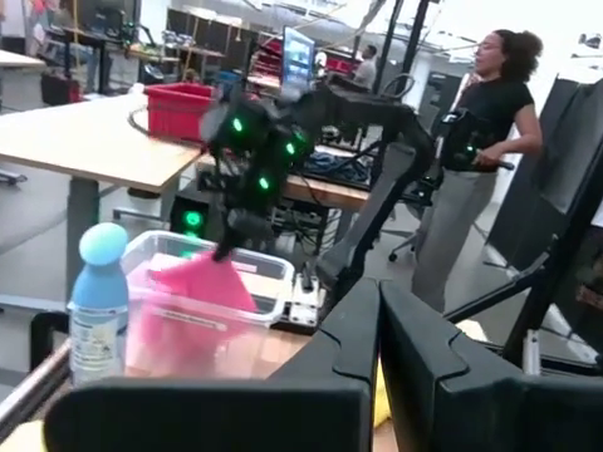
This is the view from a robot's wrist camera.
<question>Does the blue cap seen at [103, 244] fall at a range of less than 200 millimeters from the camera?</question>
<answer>nope</answer>
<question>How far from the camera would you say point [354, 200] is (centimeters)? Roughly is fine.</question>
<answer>about 174 centimeters</answer>
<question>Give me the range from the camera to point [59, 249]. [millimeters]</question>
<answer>about 2599 millimeters</answer>
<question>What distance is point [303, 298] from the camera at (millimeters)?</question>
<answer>about 851 millimeters</answer>
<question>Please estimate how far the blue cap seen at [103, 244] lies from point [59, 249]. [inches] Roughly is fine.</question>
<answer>about 97 inches</answer>
